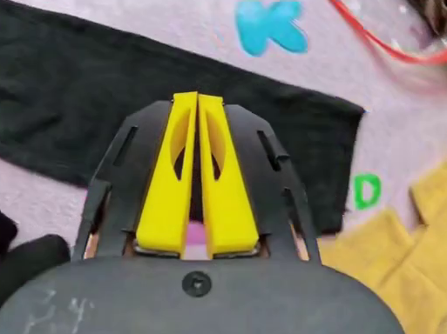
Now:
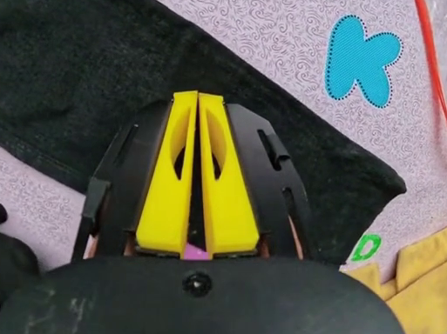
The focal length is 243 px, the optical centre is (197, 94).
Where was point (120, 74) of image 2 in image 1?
[92, 80]
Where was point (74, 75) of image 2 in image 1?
[61, 90]
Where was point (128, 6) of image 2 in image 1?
[91, 36]
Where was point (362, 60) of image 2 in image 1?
[269, 23]
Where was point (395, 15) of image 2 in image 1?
out of view
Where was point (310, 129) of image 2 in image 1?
[242, 82]
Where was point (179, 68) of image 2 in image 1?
[130, 64]
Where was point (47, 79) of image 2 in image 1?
[42, 98]
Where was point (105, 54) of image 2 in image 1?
[80, 70]
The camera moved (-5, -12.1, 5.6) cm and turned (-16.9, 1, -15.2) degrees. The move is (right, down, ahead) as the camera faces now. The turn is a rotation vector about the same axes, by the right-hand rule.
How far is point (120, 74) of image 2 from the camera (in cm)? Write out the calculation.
Same point in image 1: (92, 80)
Lens distortion: too large to triangulate
Depth by eye ≈ 22.0 cm
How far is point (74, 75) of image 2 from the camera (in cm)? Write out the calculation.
Same point in image 1: (61, 90)
Lens distortion: too large to triangulate
Depth by eye ≈ 22.0 cm
